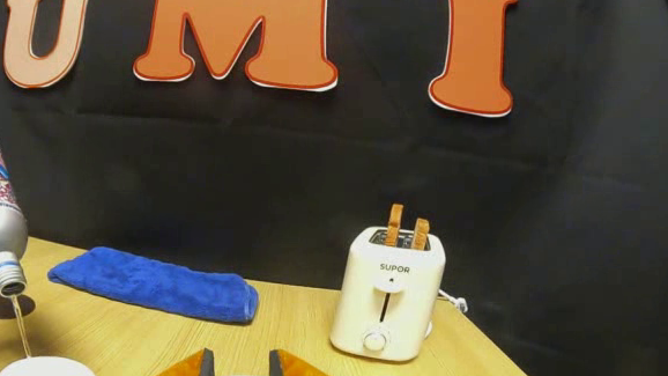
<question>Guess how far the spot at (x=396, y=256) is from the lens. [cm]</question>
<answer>I'd estimate 38.9cm.</answer>
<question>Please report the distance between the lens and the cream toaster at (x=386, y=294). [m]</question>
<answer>Roughly 0.392m from the viewpoint.</answer>
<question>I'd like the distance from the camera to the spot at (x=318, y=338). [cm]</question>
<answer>That's 45.9cm.</answer>
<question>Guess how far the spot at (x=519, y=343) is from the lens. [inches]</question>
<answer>Maybe 24.0in.</answer>
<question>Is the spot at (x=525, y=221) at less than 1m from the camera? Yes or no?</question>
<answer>Yes</answer>
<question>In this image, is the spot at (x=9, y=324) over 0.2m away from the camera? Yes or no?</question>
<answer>Yes</answer>
